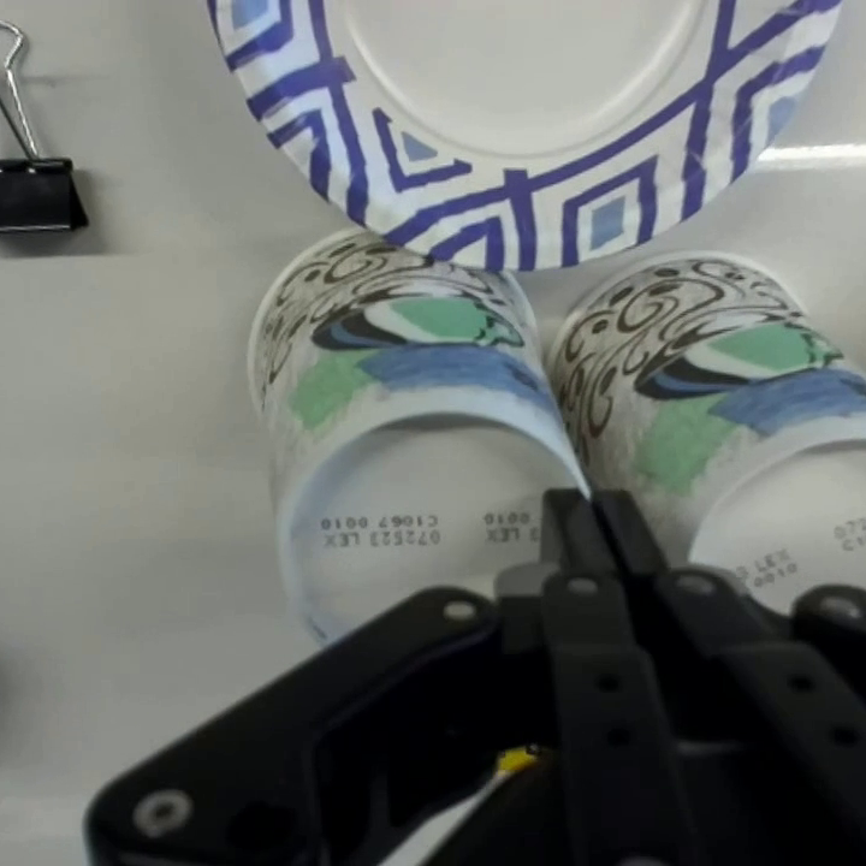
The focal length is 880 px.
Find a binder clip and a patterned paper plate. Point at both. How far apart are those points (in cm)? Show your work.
Binder clip: pixel (13, 194), depth ≈ 24.2 cm
Patterned paper plate: pixel (516, 130), depth ≈ 24.3 cm
Gap in the image plane ≈ 13.9 cm
Depth gap = 24.3 - 24.2 = 0.1 cm
Straight-line distance = √(gap in the image plane² + depth gap²) = √(13.9² + 0.1²) = 13.9 cm
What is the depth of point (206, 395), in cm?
27.7
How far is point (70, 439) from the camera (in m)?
0.283
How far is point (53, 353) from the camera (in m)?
0.272
